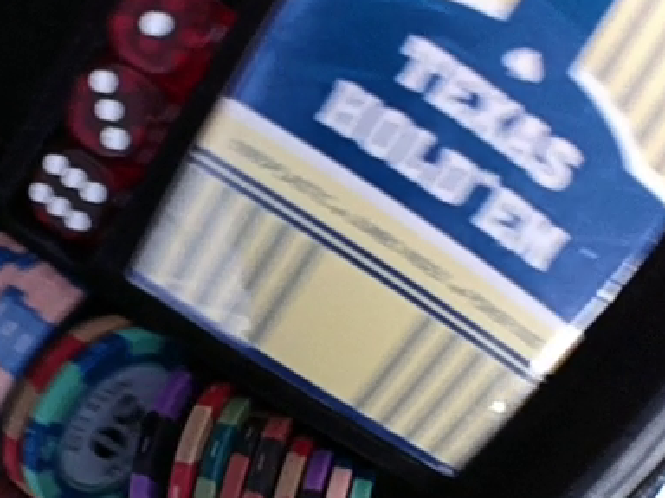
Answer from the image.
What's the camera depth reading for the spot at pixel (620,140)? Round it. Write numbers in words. Eight centimetres.
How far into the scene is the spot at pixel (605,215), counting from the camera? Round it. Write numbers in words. Eight centimetres.
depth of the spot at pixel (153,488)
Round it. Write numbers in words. Nine centimetres.
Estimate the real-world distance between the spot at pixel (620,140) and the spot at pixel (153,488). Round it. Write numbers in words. Nine centimetres.
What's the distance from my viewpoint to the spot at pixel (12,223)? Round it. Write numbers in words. Nine centimetres.
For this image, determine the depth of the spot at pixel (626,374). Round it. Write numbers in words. Eight centimetres.
